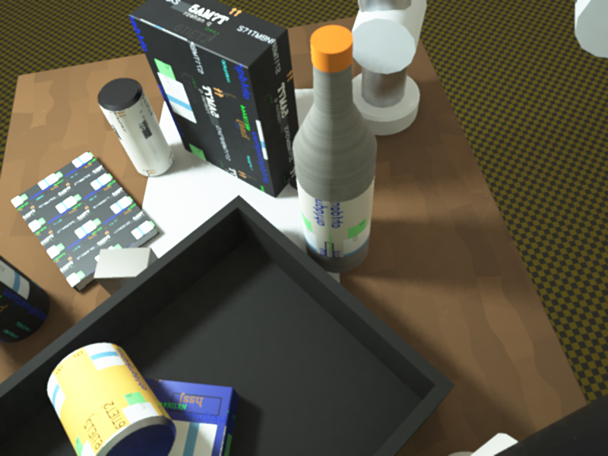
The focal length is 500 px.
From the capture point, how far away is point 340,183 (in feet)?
1.43

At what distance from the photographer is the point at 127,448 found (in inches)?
15.57

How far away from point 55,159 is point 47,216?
11.2 cm

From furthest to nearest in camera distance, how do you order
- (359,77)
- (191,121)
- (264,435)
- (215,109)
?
(359,77) > (191,121) > (215,109) > (264,435)

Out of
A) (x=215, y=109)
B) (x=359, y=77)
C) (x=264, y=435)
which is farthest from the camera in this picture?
(x=359, y=77)

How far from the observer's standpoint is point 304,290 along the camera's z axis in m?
0.58

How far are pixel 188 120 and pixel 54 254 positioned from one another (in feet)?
0.76

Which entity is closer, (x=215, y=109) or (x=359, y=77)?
(x=215, y=109)

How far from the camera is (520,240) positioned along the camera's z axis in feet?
5.31

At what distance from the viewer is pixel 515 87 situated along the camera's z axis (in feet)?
6.44

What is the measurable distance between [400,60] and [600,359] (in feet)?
4.06

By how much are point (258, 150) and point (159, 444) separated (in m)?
0.32

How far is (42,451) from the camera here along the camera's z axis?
0.51 m

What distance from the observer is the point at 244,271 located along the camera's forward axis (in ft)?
1.96

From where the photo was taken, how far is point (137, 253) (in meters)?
0.56

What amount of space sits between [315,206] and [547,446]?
300 millimetres

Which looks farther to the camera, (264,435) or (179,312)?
(179,312)

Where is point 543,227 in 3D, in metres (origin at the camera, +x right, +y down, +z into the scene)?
(0.783, -0.001, 1.638)

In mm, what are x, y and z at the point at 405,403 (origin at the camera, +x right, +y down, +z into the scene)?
(103, 178, 508)

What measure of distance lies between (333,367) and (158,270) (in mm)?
211

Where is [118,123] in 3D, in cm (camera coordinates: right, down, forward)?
(-22.0, -12.3, 59.1)

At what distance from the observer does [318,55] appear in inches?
13.80
